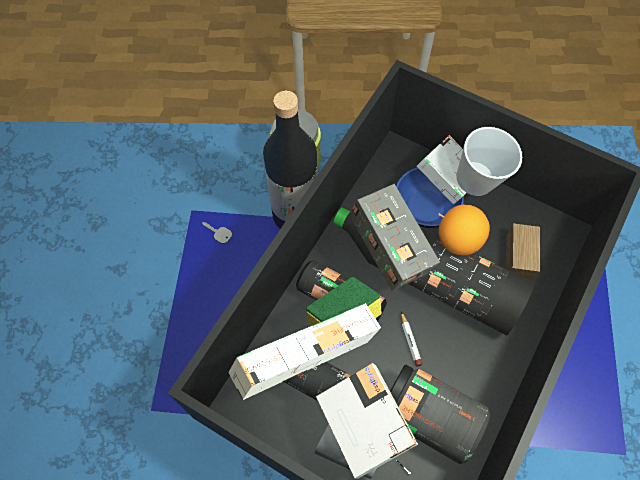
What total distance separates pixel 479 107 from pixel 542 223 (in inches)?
9.18

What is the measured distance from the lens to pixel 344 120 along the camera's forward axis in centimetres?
219.7

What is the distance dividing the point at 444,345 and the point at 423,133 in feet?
1.197

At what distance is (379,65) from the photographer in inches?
90.59

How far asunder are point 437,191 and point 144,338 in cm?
53.2

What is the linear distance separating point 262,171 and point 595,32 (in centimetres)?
181.0

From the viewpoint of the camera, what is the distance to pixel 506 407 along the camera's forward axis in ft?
3.035

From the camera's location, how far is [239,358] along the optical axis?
726 mm

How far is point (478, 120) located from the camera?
38.95 inches

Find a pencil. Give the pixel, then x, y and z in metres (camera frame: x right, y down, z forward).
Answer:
(411, 341), at (0.138, 0.153, 0.958)

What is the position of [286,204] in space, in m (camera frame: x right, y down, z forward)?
(-0.051, -0.054, 0.963)

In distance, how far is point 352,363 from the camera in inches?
37.56

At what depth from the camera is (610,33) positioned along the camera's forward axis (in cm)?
236.2

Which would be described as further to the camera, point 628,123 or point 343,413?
point 628,123

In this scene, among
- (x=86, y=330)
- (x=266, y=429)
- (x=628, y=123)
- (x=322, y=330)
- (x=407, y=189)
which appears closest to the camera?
(x=322, y=330)

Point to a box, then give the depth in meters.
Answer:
[444, 168], 1.006 meters

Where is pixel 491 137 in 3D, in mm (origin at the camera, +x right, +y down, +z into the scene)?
(261, -156, 968)

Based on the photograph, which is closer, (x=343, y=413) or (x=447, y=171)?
(x=343, y=413)

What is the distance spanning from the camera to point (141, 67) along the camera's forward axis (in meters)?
2.301
